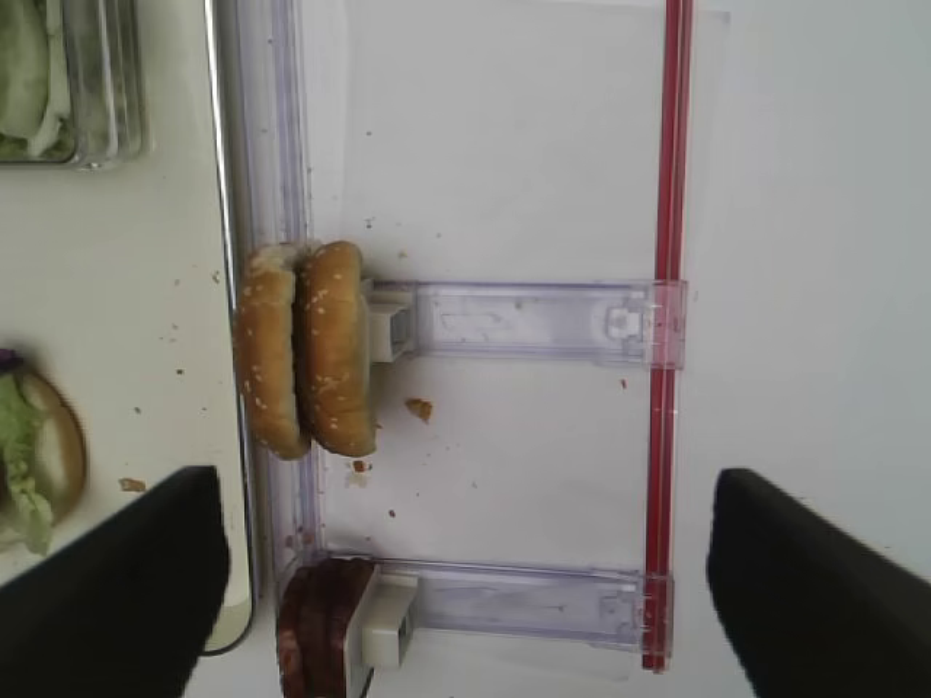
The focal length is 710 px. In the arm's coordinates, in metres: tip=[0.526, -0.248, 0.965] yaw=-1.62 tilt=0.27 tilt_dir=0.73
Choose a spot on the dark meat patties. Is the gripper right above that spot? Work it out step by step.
Dark meat patties: pixel (325, 631)
Going straight down, the gripper lands at: (551, 319)
Offset right in the image ≈ -0.084 m
Offset up in the image ≈ -0.125 m
Image right, in the arm's axes = (cos(yaw), sin(yaw)) = (cos(-1.62), sin(-1.62)) = (-0.049, -0.999)
Image up, in the arm's axes = (-sin(yaw), cos(yaw)) = (0.999, -0.049)
Move = offset right × image right + offset up × image up = -0.084 × (-0.049, -0.999) + (-0.125) × (0.999, -0.049) = (-0.121, 0.090) m
Goal = tip + move = (0.526, -0.248) + (-0.121, 0.090) = (0.405, -0.158) m
Length of the move = √((-0.121)² + 0.090²) = 0.151 m
Lined up (within 0.02 m)? 0.151 ≥ 0.02, so no
